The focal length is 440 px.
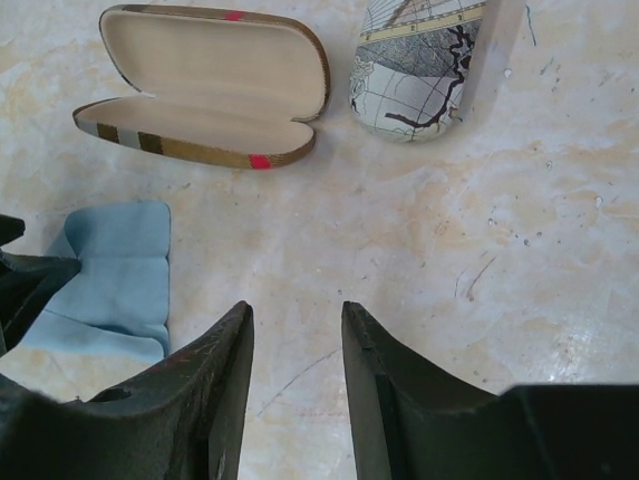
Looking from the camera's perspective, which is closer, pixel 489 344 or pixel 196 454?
pixel 196 454

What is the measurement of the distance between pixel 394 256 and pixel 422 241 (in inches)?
0.69

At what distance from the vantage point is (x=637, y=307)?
213 mm

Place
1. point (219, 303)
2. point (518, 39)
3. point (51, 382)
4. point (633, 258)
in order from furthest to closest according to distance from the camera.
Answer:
1. point (51, 382)
2. point (219, 303)
3. point (518, 39)
4. point (633, 258)

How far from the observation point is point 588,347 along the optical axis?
217mm

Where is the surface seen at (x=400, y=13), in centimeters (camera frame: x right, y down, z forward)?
(4.2, -11.5, 22.5)

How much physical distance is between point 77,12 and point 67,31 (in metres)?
0.017

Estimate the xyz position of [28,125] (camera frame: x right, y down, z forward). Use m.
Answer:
(-0.239, -0.094, 0.353)

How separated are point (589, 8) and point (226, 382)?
0.869 ft

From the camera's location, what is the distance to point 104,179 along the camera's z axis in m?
0.323

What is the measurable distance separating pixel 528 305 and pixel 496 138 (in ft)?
0.299

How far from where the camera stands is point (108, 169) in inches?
12.69

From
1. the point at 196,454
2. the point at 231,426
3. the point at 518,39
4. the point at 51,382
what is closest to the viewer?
the point at 196,454

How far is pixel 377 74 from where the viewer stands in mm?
228

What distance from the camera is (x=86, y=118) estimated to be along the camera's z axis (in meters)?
0.264

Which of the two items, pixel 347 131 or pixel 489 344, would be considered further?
pixel 347 131

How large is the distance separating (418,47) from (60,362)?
323 millimetres

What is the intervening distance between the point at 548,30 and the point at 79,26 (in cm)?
33.9

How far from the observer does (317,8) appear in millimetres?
284

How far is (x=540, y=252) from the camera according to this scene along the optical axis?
22.9cm

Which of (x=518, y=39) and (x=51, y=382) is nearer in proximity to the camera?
(x=518, y=39)

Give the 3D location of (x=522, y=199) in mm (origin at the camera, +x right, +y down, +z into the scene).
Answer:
(108, -22, 234)

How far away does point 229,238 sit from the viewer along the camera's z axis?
0.937 feet
